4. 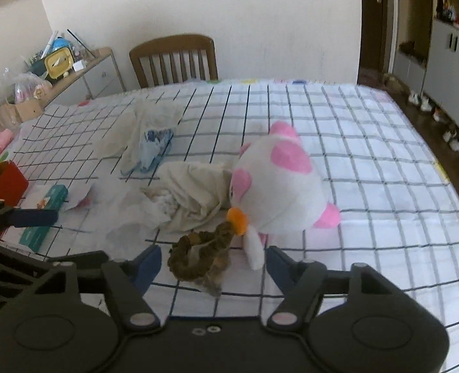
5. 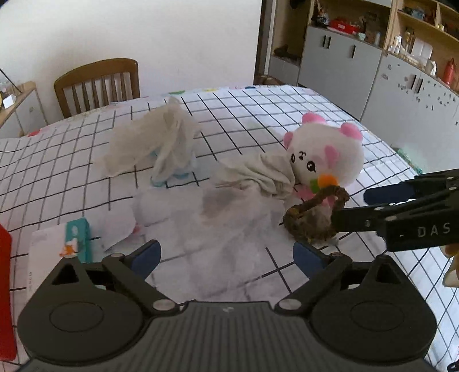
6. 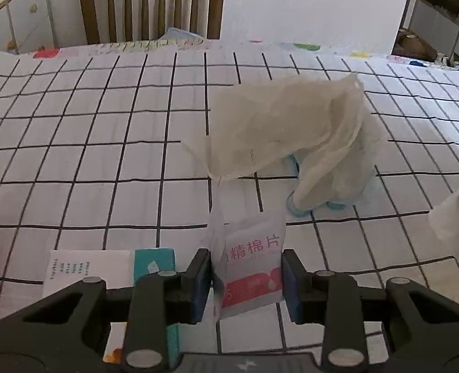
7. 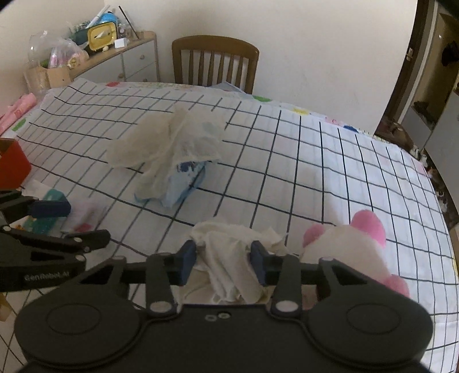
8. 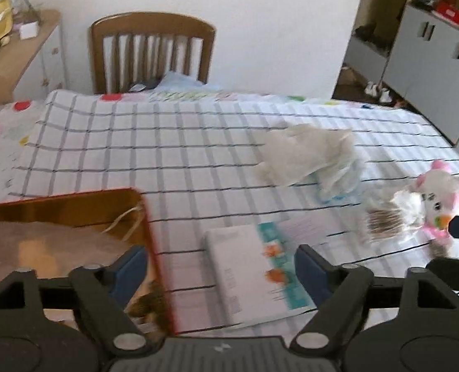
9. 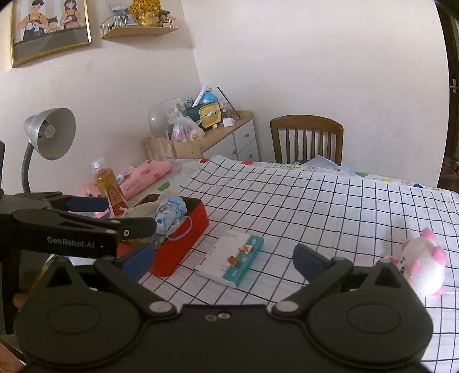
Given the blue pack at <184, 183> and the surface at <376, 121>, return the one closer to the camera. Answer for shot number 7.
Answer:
The blue pack at <184, 183> is in front.
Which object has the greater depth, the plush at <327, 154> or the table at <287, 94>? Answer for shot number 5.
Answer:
The table lies farther out.
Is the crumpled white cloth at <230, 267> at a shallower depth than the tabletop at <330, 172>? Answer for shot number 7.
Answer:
yes
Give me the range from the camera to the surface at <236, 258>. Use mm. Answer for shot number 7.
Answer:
It's roughly 151 mm from the lens.
